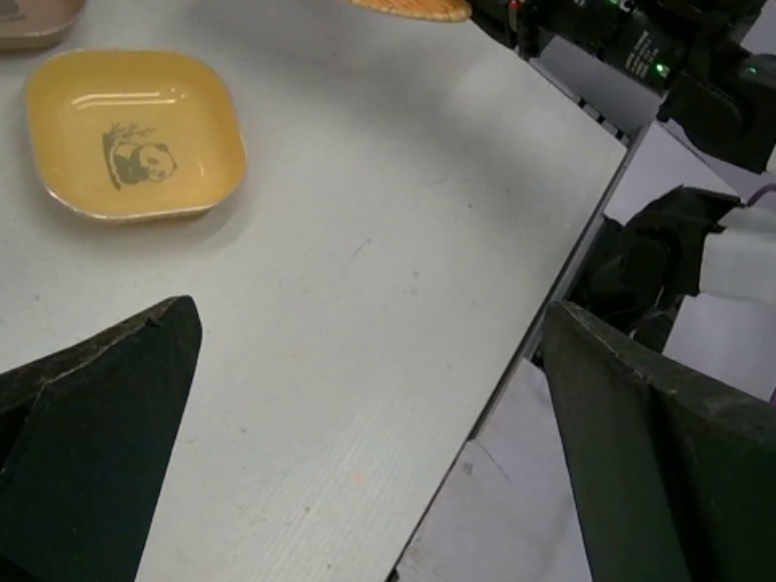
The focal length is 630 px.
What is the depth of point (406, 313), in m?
0.508
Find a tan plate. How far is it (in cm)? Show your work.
Position in the image: (137, 140)
Edge pixels: (32, 144), (236, 121)
Size in pixels = sqrt((236 - 32)^2 + (144 - 121)^2) = 205 px
Actual size ≈ 14.2 cm
Distance from the camera = focal length * actual size / size in pixels = 630 * 14.2 / 205 = 43.6 cm
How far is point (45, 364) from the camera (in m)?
0.101
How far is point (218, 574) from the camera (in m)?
0.373
